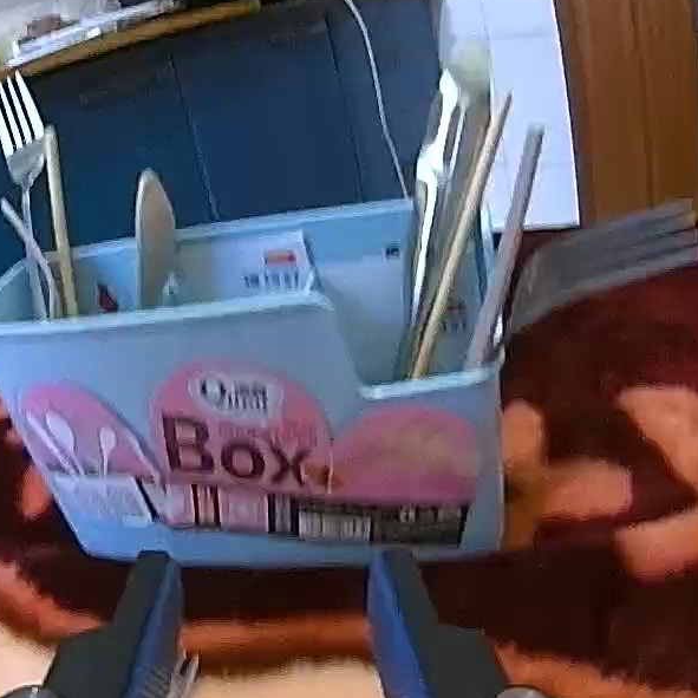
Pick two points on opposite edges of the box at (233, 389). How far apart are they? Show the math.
Real size ≈ 13.2 cm
Endpoints: (217, 224), (251, 565)
Apparent size = √((251 − 217)² + (565 − 224)²) = 343 px
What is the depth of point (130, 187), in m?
0.946
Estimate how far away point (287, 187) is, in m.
1.180
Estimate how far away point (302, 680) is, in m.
0.224
